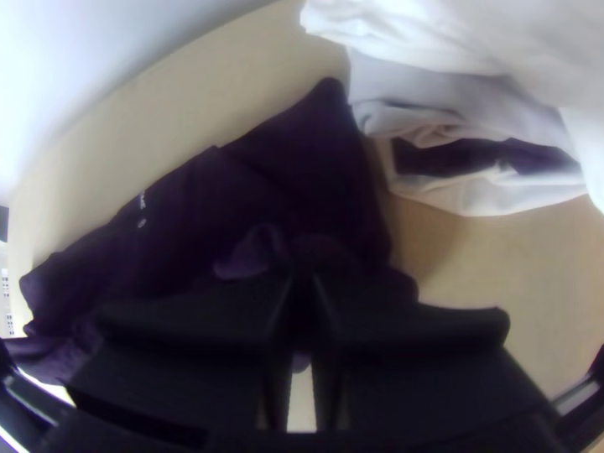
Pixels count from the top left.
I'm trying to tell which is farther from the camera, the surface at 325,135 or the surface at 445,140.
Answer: surface at 325,135
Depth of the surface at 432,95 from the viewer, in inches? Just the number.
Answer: 5.1
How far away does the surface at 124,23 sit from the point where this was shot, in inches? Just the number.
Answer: 14.2
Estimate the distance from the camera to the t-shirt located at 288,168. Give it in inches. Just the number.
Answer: 7.6
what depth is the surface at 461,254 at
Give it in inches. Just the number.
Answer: 7.2
